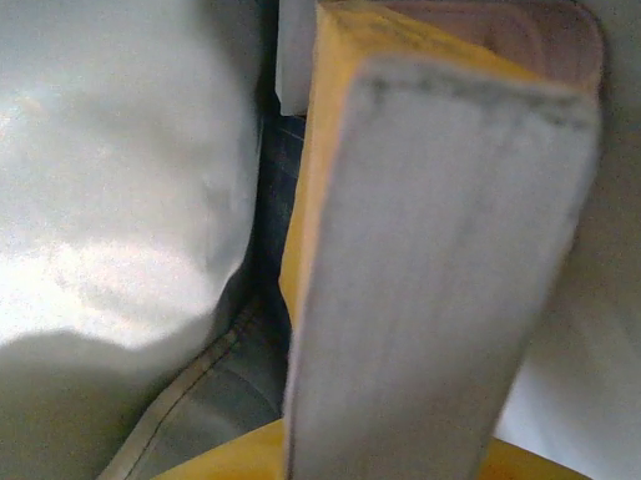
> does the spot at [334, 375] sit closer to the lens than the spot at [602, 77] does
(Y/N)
Y.
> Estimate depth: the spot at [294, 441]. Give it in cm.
Somewhere near 4.9 centimetres.
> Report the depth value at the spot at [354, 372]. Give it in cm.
Estimated at 4.7 centimetres.
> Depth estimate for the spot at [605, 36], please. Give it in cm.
It's about 11.1 centimetres away.
